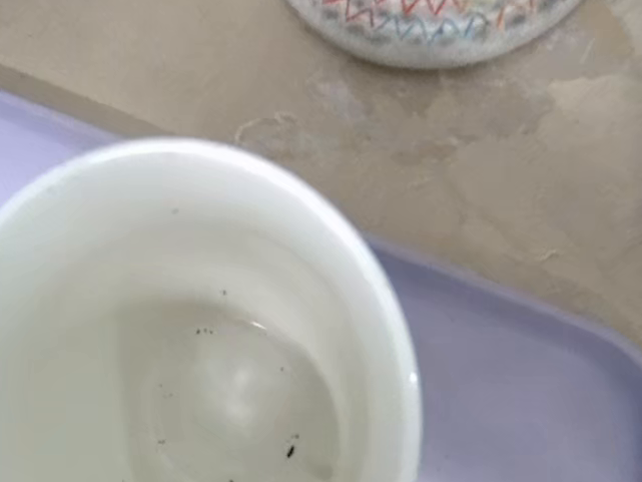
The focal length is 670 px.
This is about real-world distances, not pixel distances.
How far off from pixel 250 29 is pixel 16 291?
13.8 centimetres

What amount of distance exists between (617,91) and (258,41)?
106 mm

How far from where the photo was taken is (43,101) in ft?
0.74

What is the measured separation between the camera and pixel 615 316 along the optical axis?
8.45 inches

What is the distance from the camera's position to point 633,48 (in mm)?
230

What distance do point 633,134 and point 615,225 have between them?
0.03m

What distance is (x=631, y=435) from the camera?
0.659 feet

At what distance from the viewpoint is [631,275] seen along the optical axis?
217 mm

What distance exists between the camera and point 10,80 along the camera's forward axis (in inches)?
8.91

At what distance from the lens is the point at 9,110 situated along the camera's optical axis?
215mm

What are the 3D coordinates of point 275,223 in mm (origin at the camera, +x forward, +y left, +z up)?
(118, 9, 2)

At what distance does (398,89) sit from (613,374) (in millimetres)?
99

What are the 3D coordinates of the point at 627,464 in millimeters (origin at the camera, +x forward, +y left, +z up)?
(200, -82, -59)

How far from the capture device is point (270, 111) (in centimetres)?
22.5

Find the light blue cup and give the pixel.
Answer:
(163, 408)
